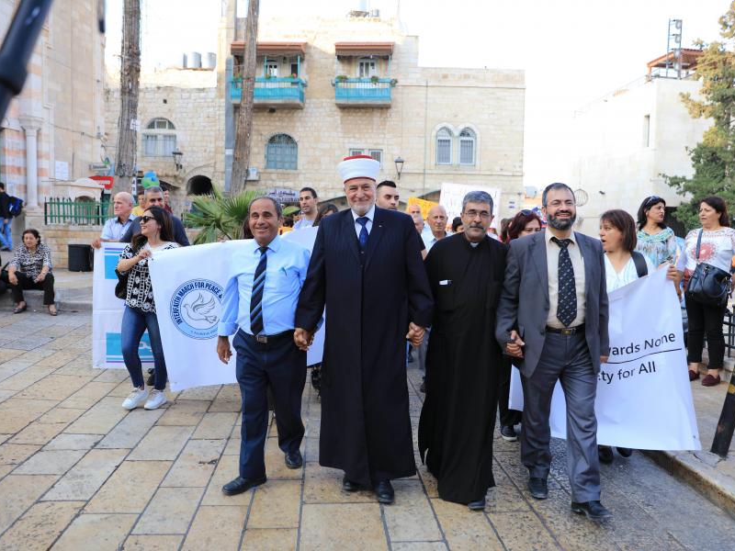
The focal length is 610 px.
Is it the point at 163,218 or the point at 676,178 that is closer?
the point at 163,218

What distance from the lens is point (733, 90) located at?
86.2 ft

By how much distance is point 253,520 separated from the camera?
351 centimetres

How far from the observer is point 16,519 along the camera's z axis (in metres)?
3.44

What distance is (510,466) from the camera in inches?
176

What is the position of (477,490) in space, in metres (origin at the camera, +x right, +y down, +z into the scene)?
(0.67, 1.31, 3.70)

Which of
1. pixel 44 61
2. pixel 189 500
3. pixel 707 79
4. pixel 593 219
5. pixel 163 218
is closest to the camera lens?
pixel 189 500

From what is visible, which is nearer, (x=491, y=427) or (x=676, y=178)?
(x=491, y=427)

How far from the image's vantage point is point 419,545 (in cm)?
325

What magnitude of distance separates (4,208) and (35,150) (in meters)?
3.58

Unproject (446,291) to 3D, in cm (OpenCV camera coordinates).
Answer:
(51, 10, 394)

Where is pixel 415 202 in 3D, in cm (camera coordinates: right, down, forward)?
(91, -138, 1153)

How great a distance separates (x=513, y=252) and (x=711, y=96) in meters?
28.1

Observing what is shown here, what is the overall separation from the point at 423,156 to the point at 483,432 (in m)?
28.3

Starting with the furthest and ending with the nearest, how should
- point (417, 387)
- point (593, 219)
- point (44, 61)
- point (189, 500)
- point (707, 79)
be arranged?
point (593, 219) > point (707, 79) > point (44, 61) > point (417, 387) > point (189, 500)

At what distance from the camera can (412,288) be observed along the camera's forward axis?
12.8ft

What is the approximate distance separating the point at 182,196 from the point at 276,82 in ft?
25.4

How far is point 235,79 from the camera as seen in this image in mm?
30448

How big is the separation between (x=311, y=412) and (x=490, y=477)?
2.26 metres

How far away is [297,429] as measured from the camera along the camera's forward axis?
425 cm

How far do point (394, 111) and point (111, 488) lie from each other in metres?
28.9

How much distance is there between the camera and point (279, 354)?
13.2ft

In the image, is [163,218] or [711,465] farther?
[163,218]
